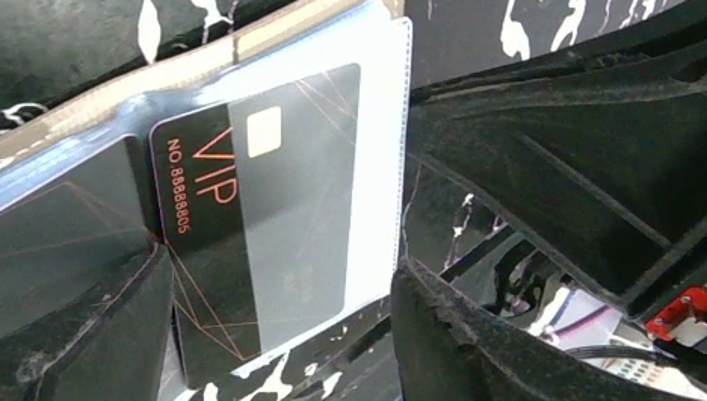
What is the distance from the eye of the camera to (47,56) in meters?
0.113

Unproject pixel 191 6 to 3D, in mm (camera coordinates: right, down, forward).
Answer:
(-34, -40, 132)

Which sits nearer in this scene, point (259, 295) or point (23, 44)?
point (23, 44)

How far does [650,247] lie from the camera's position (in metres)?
0.179

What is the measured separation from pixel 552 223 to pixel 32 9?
144 millimetres

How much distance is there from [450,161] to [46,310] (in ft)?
0.383

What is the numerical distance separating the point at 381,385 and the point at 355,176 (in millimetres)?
164

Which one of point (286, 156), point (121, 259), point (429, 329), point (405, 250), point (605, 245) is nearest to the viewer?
point (429, 329)

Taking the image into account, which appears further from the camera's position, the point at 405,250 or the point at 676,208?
the point at 405,250

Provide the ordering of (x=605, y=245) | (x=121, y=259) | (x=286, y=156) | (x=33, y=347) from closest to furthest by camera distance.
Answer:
(x=33, y=347)
(x=121, y=259)
(x=286, y=156)
(x=605, y=245)

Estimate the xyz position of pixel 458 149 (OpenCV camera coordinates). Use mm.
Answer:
(29, -15, 190)

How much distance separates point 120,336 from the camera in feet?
0.335

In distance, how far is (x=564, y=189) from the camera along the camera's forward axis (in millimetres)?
184

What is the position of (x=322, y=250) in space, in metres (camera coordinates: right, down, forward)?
(-0.009, 0.014, 0.186)

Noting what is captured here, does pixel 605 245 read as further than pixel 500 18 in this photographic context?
No

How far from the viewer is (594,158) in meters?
0.176

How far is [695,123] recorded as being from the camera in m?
0.161

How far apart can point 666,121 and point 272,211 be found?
0.097m

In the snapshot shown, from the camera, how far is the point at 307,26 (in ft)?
0.511

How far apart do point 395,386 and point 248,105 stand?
0.222 m

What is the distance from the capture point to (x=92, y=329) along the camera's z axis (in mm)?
94

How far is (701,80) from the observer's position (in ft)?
0.487

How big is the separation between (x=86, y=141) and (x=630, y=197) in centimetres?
13.5
